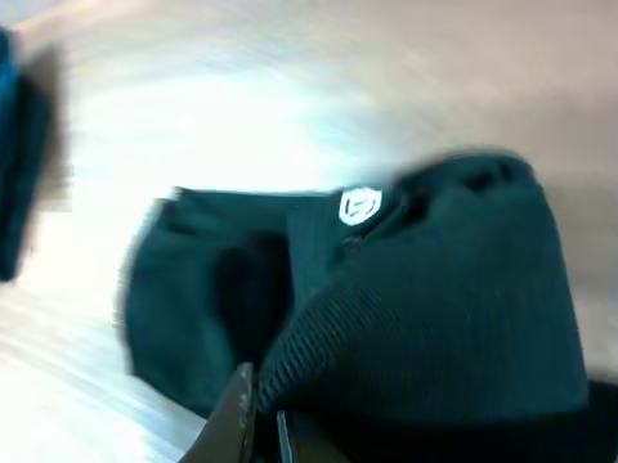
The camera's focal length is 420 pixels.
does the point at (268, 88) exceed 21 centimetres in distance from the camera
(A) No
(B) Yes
(B) Yes
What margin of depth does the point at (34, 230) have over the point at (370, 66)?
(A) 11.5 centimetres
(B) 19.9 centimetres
(B) 19.9 centimetres
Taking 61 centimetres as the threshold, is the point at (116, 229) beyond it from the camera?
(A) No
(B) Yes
(A) No
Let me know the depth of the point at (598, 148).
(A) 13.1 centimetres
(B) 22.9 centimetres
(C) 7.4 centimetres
(B) 22.9 centimetres
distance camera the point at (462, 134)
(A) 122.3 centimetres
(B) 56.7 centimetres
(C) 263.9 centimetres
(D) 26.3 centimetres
(D) 26.3 centimetres
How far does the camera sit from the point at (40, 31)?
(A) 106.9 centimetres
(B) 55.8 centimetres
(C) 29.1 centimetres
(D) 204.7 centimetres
(B) 55.8 centimetres
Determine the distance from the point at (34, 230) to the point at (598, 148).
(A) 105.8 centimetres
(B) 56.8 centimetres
(B) 56.8 centimetres
